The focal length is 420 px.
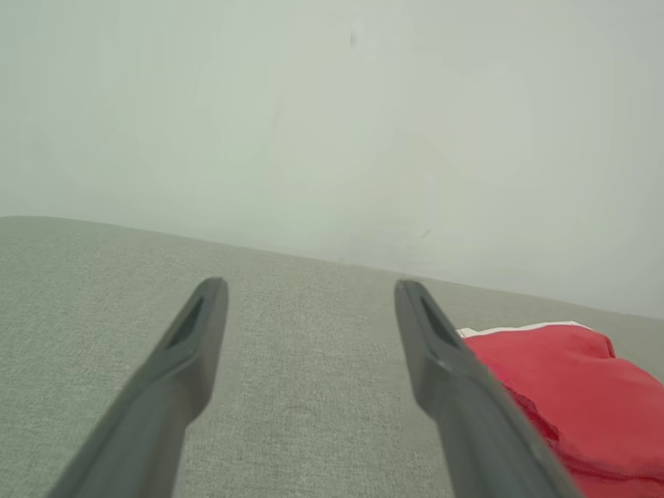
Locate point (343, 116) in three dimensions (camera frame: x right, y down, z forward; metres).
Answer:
(0.016, -0.192, 0.624)

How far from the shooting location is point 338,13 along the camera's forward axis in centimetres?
57.6

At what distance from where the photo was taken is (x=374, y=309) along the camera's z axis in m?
0.398

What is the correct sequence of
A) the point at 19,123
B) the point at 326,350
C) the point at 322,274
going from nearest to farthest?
the point at 326,350 < the point at 322,274 < the point at 19,123

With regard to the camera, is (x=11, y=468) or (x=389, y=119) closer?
(x=11, y=468)

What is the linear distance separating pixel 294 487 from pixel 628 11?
2.437 ft

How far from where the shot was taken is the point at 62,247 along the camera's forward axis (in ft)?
1.257

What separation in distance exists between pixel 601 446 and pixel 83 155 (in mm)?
681

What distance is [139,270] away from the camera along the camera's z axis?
1.205 ft

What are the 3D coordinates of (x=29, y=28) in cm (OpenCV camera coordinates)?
(-39.8, -29.4, 52.5)

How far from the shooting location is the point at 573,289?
0.764 m

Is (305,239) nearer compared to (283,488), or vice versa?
(283,488)

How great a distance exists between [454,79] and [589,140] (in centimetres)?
23.8

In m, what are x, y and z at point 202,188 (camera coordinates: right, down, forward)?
(-0.198, -0.094, 0.637)

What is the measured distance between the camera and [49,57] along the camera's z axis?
543 millimetres

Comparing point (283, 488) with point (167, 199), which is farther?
point (167, 199)

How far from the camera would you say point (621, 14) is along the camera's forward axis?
0.612 meters

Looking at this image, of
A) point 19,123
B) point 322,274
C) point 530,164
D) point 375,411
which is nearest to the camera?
point 375,411

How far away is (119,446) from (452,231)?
689mm

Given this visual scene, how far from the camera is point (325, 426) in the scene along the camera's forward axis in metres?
0.253

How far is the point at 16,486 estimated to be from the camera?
0.585 feet

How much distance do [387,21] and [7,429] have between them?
613 mm

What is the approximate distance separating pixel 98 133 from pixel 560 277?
787 mm
